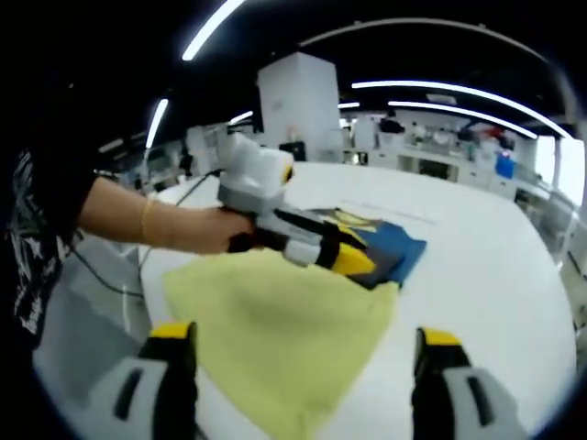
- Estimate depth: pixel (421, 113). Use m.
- Estimated at 4.444 metres.
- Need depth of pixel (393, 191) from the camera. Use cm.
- Maybe 64.0 centimetres.
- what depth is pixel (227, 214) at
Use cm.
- Roughly 18.9 centimetres.
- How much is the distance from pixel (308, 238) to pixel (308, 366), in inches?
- Around 5.3 inches.
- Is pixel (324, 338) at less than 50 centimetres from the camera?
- Yes
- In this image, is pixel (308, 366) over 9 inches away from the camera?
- No
